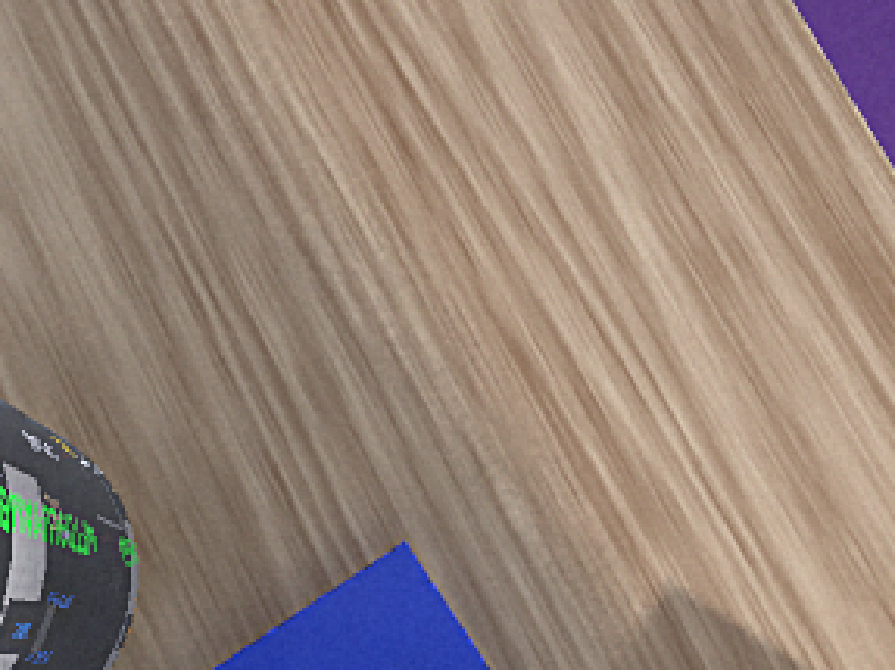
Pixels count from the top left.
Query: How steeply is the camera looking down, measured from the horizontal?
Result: 74°
